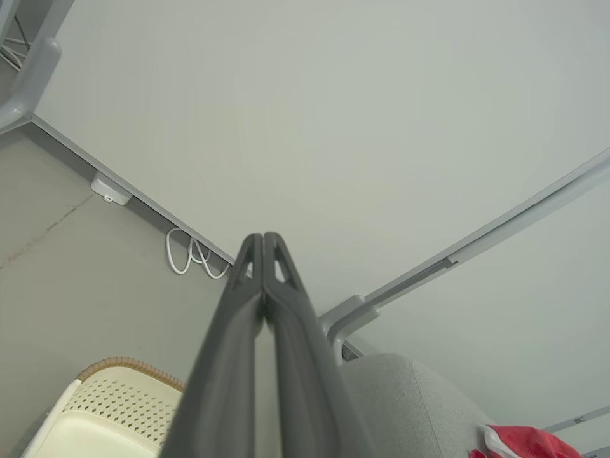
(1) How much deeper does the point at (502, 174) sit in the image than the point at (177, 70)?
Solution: 168 millimetres
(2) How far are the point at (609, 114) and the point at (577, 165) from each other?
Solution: 117 millimetres
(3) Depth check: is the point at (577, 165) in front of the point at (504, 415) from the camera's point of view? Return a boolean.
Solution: true
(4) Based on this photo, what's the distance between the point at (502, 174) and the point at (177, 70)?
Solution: 735 millimetres
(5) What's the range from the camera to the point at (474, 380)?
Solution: 1205 millimetres
